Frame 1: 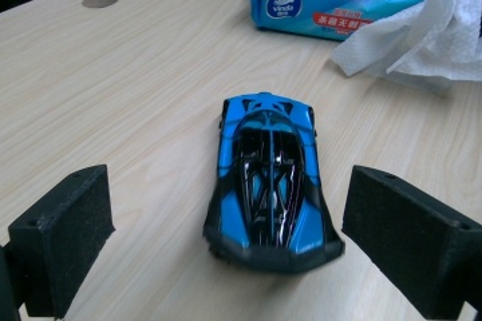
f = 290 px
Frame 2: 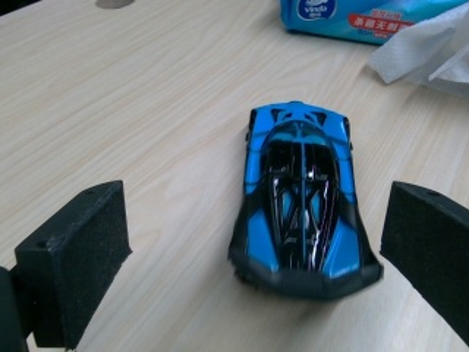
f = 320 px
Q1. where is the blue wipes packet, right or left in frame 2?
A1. right

